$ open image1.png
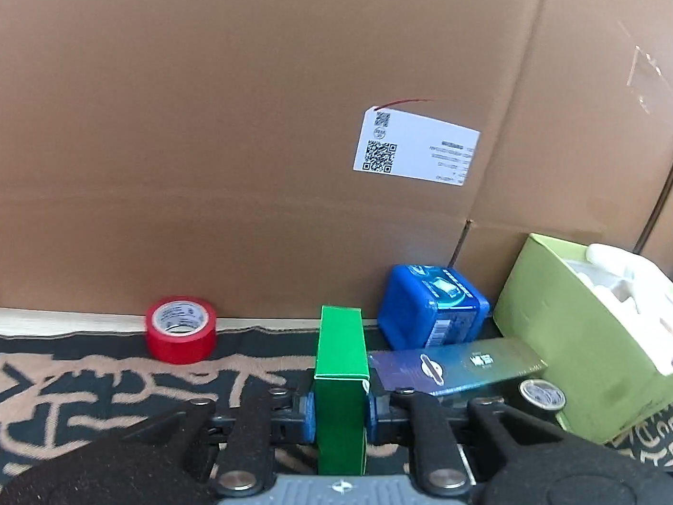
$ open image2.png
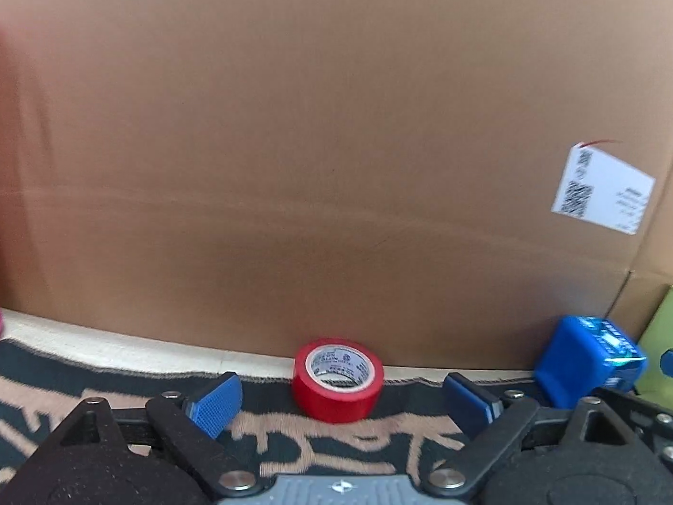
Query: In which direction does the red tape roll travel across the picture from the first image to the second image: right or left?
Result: right
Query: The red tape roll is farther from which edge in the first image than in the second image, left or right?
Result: right
